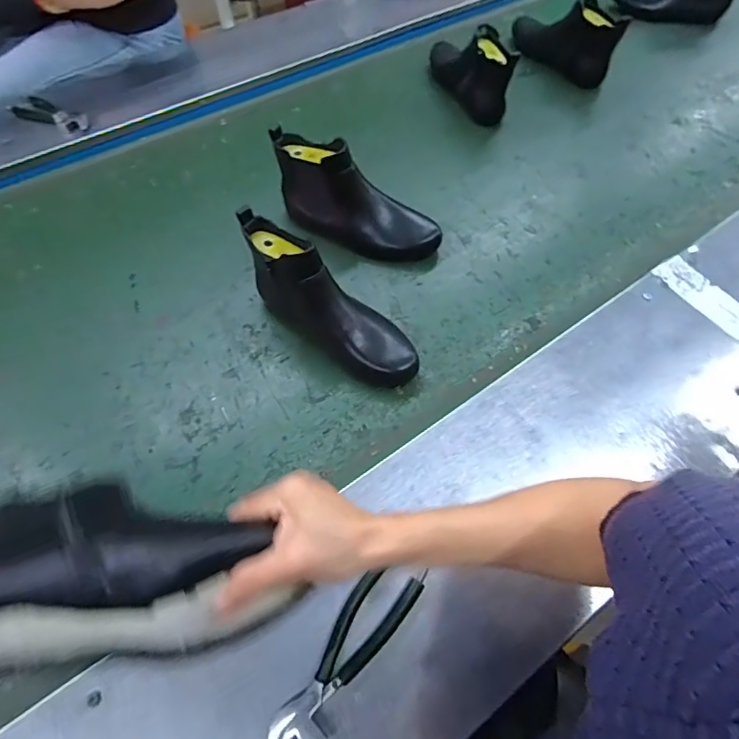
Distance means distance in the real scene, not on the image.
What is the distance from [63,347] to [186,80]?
0.786 meters

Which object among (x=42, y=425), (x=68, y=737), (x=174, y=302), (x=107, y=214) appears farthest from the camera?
(x=107, y=214)

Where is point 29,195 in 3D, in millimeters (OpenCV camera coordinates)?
(-540, -279, 747)

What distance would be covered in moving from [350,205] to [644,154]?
56.2cm

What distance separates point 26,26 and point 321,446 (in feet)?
3.528

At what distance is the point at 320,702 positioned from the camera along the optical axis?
1.423ft

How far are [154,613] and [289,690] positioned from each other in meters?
0.171

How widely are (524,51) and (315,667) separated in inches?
45.41

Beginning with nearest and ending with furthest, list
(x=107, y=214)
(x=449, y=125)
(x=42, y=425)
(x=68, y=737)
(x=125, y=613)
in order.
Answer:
(x=125, y=613) → (x=68, y=737) → (x=42, y=425) → (x=107, y=214) → (x=449, y=125)

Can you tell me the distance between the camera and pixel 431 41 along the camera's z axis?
99.8 cm

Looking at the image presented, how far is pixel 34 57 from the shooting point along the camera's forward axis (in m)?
0.914

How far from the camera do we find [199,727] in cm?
43.3

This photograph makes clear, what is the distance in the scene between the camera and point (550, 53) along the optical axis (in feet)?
3.135

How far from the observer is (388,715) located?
437 millimetres

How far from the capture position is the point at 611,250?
719 mm

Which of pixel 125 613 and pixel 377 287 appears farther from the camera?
pixel 377 287

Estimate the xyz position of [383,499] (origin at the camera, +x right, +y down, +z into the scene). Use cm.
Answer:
(1.5, 13.2, 51.6)

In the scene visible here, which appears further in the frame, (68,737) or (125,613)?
(68,737)

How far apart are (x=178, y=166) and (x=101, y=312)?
304mm

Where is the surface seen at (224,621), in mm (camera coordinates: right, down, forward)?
(-98, 168, 342)

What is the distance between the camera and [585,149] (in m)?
0.843

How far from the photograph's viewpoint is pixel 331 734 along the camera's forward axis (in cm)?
42.8

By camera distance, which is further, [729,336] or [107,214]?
[107,214]
